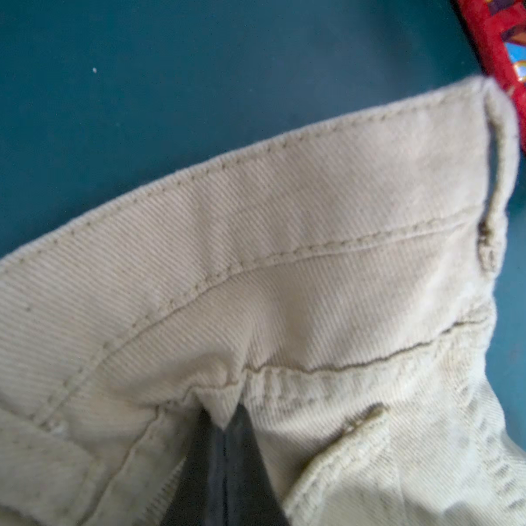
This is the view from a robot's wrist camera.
[request] Give the depth of the cloth near (283, 282) relative to the camera. Report lengths in inches. Tell me briefly.
[reply] Roughly 3.8 in.
[request] Looking through the gripper camera, what's the vertical distance between the gripper's aim line and the cloth near (283, 282)? Report lengths in inches. Tell me briefly.
[reply] Nudge it 1.5 in up.
[request] how much to move the arm left or right and up or down so it lines up with the sewn patch pocket near (348, 490)
Report lengths in inches. Tell me briefly.
[reply] Translate 1.8 in to the right and 1.4 in down.
[request] Compared with the jaws, is the cloth near (283, 282) on the left or the right? Tell me briefly.
[reply] My answer: right.
